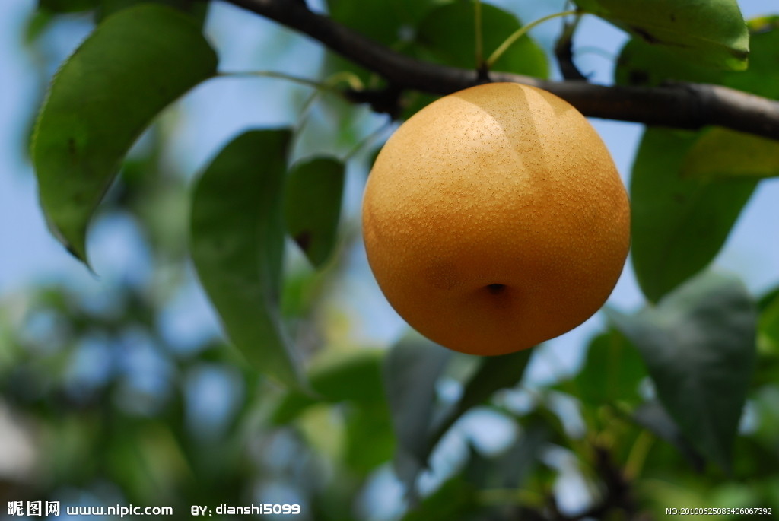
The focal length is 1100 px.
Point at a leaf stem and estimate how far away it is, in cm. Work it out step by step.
Location: (523, 33)
Opposite edges: (487, 59), (578, 9)
Span in the image = sqrt((578 - 487)^2 + (59 - 9)^2) = 104 px
Physical span: about 3.3 cm
Distance = focal length * physical span / span in the image = 1100 * 3.3 / 104 = 34.9 cm
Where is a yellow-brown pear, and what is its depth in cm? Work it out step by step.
Location: (495, 219)
Opposite edges: (460, 350), (532, 88)
Span in the image = sqrt((532 - 460)^2 + (350 - 88)^2) = 272 px
Physical span: about 7.6 cm
Distance = focal length * physical span / span in the image = 1100 * 7.6 / 272 = 30.7 cm
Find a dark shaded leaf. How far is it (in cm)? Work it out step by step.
Location: (246, 247)
Opposite edges: (236, 137), (255, 368)
Span in the image = sqrt((255 - 236)^2 + (368 - 137)^2) = 232 px
Physical span: about 9.3 cm
Distance = focal length * physical span / span in the image = 1100 * 9.3 / 232 = 44.1 cm
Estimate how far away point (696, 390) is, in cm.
43.0
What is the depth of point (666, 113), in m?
0.359
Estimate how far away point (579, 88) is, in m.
0.358
